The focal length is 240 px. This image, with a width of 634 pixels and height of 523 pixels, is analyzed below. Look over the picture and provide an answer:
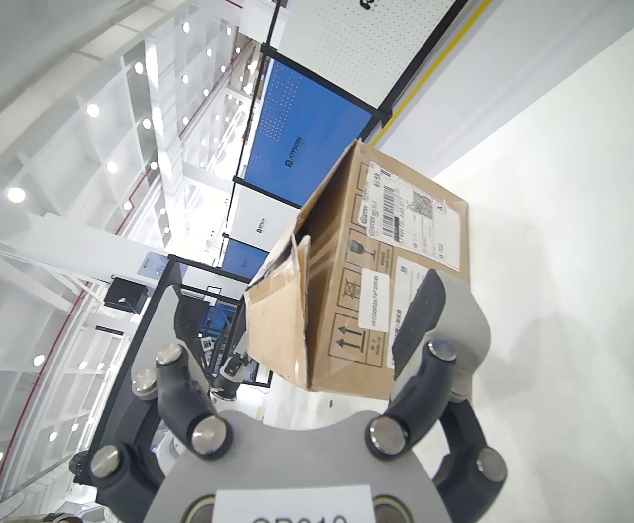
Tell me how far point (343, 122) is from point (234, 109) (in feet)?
16.78

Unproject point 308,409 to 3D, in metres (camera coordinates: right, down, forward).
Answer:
(-0.001, 0.317, 0.528)

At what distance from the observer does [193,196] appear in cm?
583.1

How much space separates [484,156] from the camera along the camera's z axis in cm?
27.5

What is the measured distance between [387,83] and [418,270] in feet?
7.39

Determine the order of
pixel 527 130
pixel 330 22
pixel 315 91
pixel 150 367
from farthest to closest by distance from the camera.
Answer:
pixel 315 91 > pixel 330 22 > pixel 527 130 > pixel 150 367

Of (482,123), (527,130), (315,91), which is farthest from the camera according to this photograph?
(315,91)

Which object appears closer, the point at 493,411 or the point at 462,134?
the point at 493,411

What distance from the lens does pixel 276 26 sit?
1627mm

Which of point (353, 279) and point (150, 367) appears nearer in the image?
point (150, 367)

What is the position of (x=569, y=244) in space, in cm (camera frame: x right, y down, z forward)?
(20.7, -1.7, 17.4)

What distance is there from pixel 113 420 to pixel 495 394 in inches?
37.83

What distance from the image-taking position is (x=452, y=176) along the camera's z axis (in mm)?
321

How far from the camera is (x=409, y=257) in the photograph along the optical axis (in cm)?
22.9

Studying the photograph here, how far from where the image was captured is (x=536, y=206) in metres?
0.20

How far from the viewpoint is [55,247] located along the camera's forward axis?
295.9 centimetres

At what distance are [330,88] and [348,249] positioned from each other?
2.27 metres

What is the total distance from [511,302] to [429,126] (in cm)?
163.0

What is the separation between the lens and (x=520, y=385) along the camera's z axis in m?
0.18

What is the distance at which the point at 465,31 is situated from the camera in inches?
51.45

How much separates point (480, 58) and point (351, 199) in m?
1.65

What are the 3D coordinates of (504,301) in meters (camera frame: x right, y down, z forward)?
(0.180, 0.033, 0.213)

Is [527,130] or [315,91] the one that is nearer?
[527,130]
